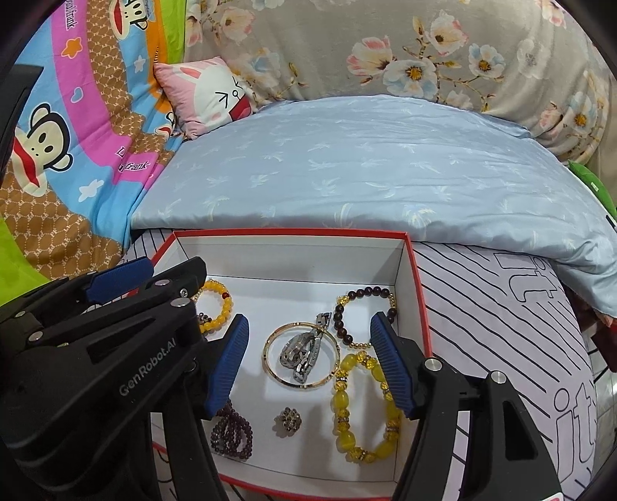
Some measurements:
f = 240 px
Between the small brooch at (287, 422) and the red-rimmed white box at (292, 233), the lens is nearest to the small brooch.
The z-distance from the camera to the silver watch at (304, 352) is eighteen centimetres.
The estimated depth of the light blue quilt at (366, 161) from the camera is thirty-six centimetres.
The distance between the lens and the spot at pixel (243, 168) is thirty-nine centimetres.
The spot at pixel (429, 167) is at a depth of thirty-four centimetres.
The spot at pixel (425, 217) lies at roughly twenty-four centimetres from the camera.
